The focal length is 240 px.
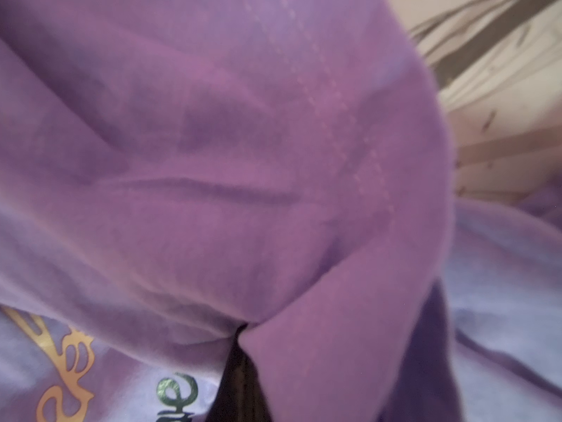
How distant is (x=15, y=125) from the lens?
0.182ft

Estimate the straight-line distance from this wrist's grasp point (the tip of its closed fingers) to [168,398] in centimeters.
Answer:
4.8

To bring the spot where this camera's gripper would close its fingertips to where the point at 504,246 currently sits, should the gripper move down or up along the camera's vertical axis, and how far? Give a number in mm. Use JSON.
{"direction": "up", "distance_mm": 39}

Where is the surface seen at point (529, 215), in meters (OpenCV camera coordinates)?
(0.069, 0.001, 0.075)

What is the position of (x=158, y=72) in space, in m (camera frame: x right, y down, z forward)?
(-0.032, -0.033, 0.057)

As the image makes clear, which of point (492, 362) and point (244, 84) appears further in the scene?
point (492, 362)

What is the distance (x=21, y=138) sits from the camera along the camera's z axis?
57mm

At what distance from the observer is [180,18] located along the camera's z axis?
54 millimetres

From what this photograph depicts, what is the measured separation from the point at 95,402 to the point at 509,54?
17.9 centimetres

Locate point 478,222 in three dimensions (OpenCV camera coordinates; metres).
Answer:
(0.057, 0.003, 0.076)

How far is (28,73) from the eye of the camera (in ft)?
0.175

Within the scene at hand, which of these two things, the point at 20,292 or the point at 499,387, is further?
the point at 499,387

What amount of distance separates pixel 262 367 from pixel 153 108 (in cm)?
7.4

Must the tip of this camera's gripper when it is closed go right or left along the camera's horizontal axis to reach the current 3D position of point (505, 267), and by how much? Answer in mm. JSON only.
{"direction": "right", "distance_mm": 76}

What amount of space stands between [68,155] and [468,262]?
120mm

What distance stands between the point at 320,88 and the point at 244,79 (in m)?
0.020

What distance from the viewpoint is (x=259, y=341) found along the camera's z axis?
0.239ft

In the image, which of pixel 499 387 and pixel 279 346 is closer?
pixel 279 346

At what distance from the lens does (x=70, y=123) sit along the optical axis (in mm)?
58

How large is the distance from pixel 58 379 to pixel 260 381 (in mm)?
93

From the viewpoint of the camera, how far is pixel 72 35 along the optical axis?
5.3cm

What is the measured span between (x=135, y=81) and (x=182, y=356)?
90 mm

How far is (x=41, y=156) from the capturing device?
5.9cm

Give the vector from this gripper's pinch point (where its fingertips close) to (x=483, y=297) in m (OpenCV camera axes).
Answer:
(0.072, -0.024, -0.015)

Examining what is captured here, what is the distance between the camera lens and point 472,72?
0.066m
